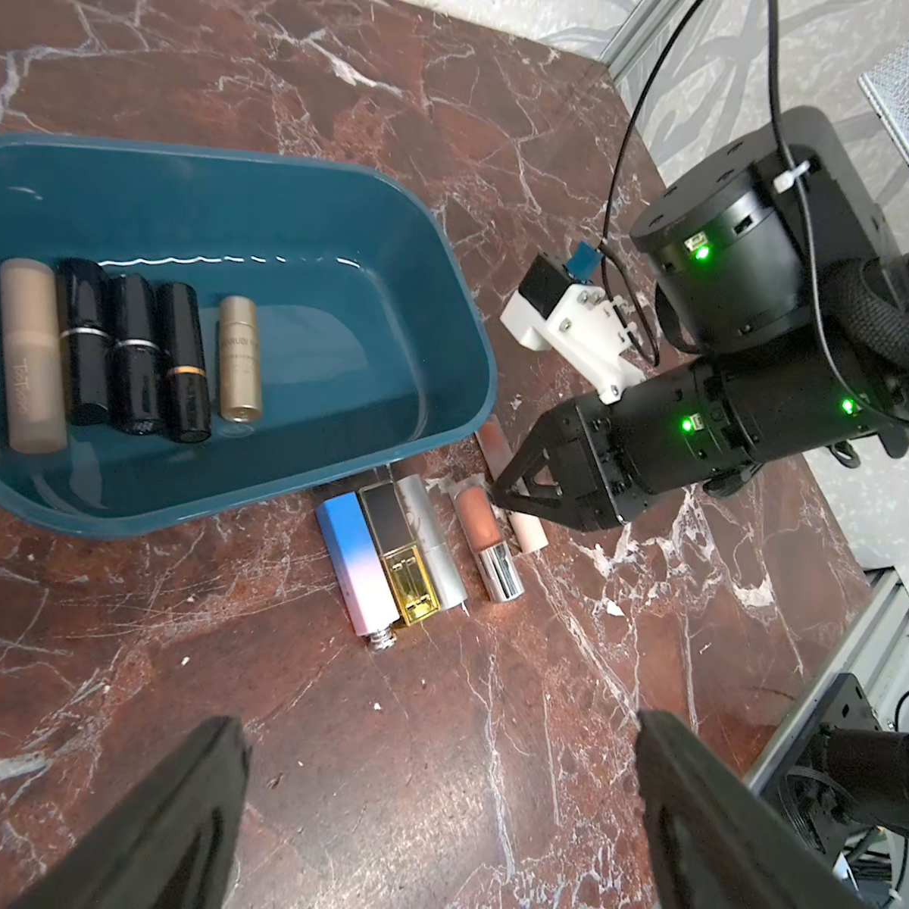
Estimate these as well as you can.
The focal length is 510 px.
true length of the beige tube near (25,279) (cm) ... 8.7
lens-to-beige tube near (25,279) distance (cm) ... 23.3
